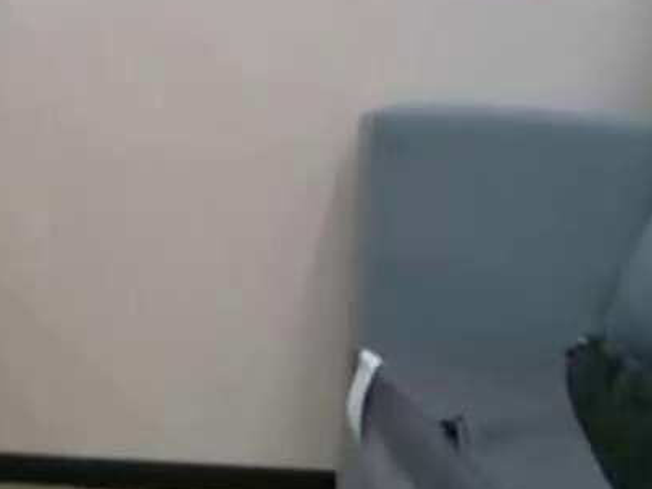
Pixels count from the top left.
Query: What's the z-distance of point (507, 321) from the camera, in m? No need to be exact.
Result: 1.4 meters
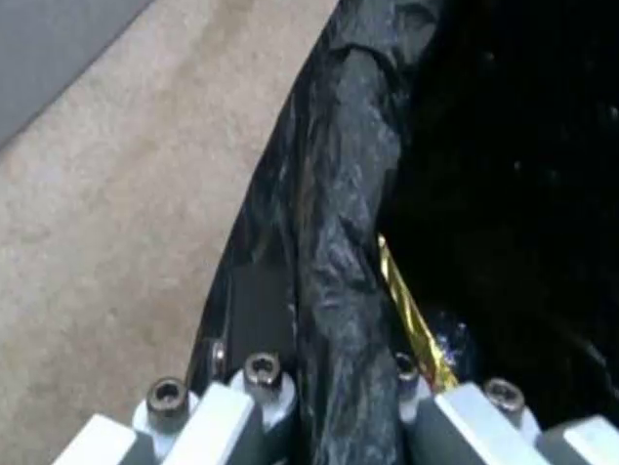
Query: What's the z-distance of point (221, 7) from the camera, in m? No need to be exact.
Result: 0.7 meters
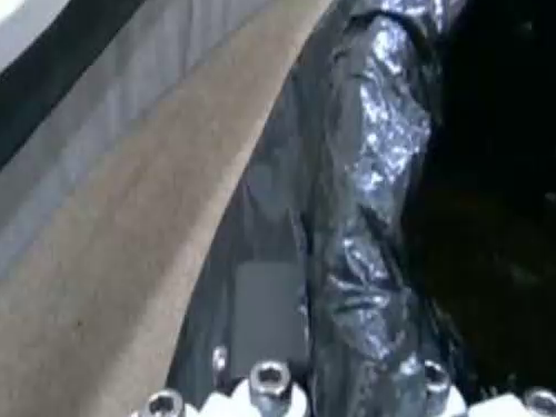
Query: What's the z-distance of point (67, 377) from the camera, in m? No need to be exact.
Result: 0.5 meters
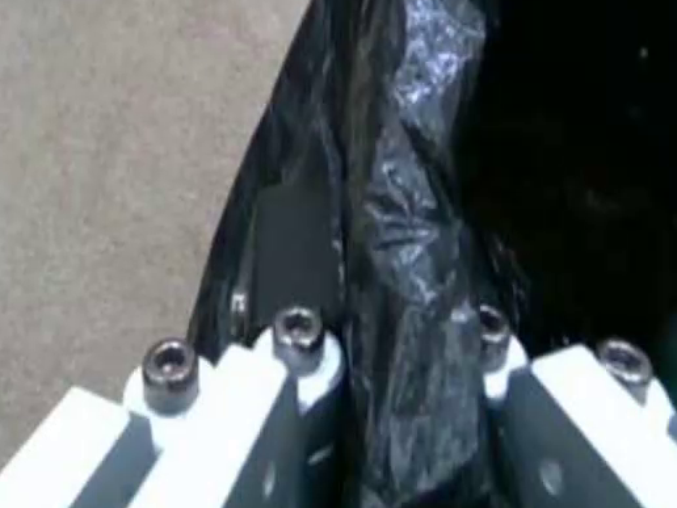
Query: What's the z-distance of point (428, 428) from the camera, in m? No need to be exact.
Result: 0.1 meters
